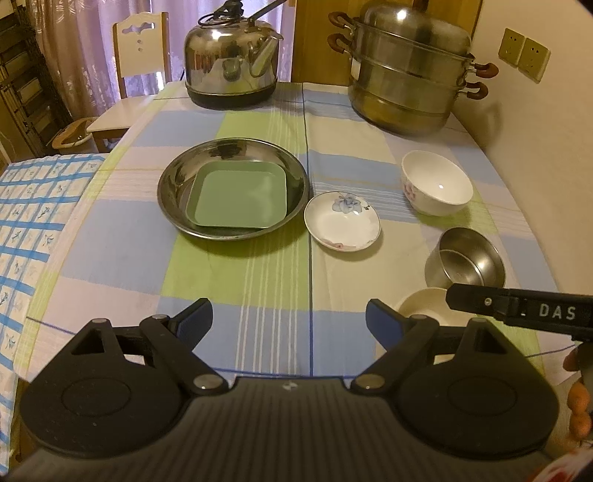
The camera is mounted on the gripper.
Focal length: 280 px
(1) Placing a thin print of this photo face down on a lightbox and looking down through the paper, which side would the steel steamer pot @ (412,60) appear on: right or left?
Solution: Left
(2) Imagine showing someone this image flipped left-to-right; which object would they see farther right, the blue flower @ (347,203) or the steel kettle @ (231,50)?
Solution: The steel kettle
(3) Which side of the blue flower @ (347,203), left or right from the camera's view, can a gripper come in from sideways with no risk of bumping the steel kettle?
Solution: Right
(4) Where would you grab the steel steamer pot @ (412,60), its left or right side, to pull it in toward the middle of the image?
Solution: Left
